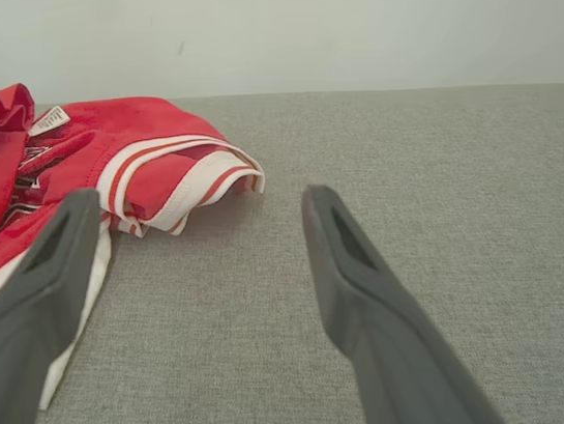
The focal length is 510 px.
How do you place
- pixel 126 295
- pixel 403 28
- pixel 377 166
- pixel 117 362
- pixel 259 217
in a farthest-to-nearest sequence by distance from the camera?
pixel 403 28 > pixel 377 166 > pixel 259 217 > pixel 126 295 > pixel 117 362

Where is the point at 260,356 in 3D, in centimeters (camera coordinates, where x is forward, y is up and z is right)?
(24.1, -6.7, -1.1)

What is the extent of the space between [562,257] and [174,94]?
500 millimetres

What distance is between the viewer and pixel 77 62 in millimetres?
628

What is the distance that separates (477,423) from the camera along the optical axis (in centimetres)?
6.6

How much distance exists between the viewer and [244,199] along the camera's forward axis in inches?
12.99

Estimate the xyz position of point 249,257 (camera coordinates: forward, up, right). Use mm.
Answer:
(289, -26, -18)

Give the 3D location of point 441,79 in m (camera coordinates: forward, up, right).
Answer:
(0.647, 0.165, 0.196)

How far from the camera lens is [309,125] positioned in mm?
420

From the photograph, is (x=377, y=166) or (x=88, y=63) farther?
(x=88, y=63)

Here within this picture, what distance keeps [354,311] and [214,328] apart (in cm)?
17.8

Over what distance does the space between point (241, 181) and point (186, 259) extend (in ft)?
0.192

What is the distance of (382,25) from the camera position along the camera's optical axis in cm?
60.9

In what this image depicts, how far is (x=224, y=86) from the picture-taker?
650 millimetres

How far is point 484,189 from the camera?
344 millimetres

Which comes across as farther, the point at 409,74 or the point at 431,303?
the point at 409,74

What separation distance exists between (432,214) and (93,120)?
24.5 cm

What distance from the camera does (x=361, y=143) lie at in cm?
39.2

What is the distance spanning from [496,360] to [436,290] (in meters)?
0.043

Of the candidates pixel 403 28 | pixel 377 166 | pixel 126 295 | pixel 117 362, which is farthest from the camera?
pixel 403 28

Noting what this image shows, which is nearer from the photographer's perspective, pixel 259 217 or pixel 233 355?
pixel 233 355

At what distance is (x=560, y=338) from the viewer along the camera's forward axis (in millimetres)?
252

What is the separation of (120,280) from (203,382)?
0.078 metres
